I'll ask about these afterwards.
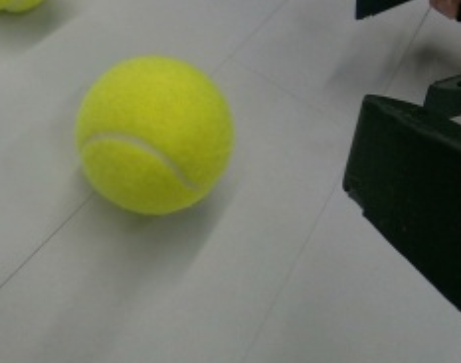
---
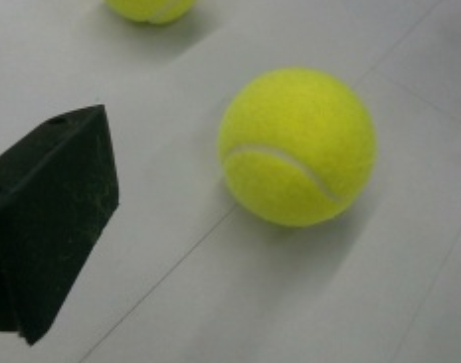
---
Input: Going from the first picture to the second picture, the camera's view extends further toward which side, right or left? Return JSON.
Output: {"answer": "left"}
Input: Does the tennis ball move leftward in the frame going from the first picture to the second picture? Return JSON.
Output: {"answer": "no"}
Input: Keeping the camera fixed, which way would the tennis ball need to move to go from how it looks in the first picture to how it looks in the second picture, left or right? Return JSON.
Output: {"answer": "right"}
